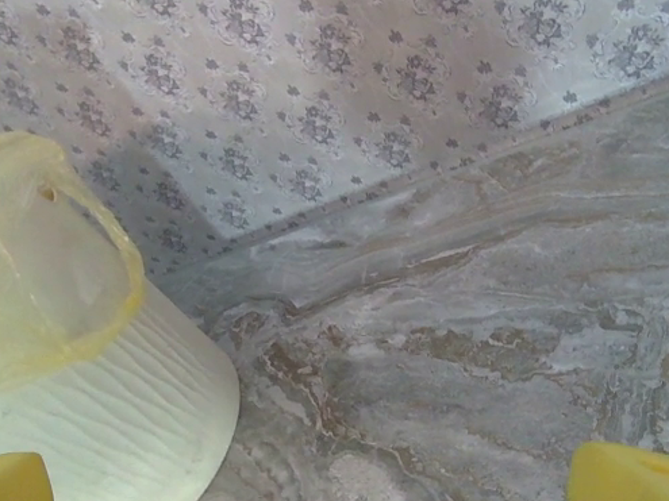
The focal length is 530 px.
Quick one: depth of point (606, 392), in metres?
Answer:
0.332
whats closer to the camera point (70, 382) or point (602, 78)
Answer:
point (70, 382)
Please give distance of point (214, 393) from point (70, 382). Report lengths in metres.
Answer:
0.144
